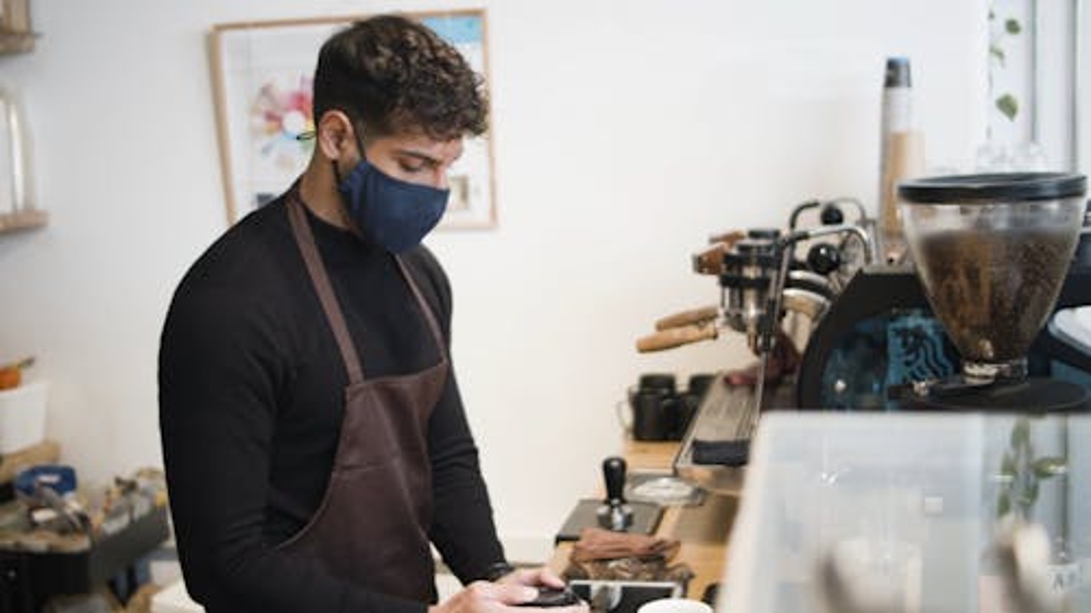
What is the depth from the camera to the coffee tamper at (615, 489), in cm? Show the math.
Opposite edges: (615, 456), (615, 531)
True size across the line of sight ≈ 13.8 cm
Apparent size = 531 - 456 = 75 px
Focal length ≈ 1280 px
Depth = focal length × true size / apparent size = 1280 × 13.8 / 75 = 235.5 cm
